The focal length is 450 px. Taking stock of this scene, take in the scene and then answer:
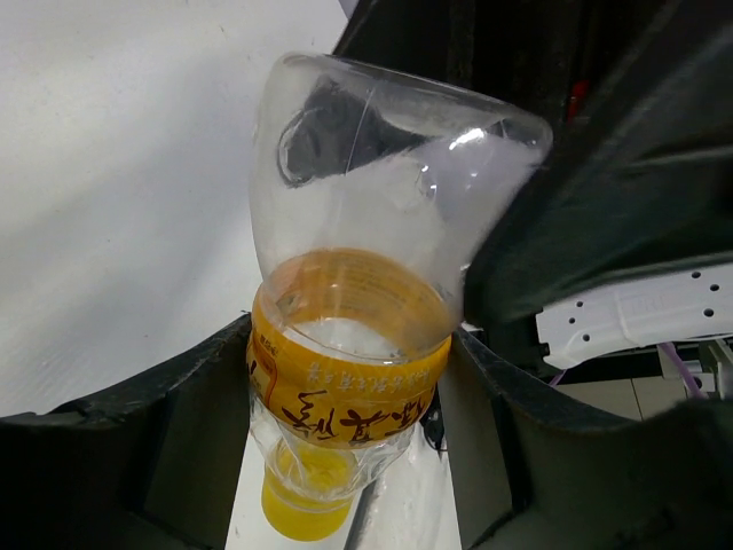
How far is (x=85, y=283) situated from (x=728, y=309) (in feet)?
1.548

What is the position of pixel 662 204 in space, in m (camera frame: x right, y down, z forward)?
(0.060, -0.015, 0.090)

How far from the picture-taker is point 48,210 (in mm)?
227

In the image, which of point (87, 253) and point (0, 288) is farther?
point (87, 253)

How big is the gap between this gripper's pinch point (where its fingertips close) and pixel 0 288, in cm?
17.0

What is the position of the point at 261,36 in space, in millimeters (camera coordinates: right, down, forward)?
(-99, -229, 420)

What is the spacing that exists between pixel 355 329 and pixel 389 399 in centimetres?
1.9

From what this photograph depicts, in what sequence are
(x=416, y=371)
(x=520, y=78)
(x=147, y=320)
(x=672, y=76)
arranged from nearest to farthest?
(x=672, y=76), (x=416, y=371), (x=520, y=78), (x=147, y=320)

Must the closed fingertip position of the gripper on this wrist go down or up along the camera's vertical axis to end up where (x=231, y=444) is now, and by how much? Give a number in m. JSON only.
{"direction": "down", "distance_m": 0.026}

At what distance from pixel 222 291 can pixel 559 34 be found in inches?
9.99

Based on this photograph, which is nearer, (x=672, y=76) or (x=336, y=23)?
(x=672, y=76)

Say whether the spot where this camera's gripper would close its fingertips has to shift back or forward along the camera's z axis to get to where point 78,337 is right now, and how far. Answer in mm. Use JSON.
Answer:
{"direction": "forward", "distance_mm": 76}

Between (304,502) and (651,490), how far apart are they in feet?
0.415

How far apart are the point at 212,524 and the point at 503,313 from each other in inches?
3.22

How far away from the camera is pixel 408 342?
4.31 inches

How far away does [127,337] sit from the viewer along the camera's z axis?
248mm

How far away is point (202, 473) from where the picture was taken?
96mm

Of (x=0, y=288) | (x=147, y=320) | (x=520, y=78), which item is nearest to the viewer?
(x=520, y=78)

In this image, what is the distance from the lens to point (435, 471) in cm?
50.7

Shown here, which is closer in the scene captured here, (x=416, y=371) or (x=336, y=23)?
(x=416, y=371)

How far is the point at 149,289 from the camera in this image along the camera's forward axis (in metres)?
0.266

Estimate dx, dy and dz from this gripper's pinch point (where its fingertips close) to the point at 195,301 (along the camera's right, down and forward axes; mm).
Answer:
(-105, -2, 142)

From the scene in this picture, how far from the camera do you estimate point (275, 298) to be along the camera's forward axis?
118 millimetres

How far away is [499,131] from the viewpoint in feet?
0.280

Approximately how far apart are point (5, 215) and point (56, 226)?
0.87 inches

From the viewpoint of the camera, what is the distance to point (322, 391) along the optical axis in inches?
4.26

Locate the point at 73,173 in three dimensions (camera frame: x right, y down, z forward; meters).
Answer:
(-0.159, -0.057, 0.242)
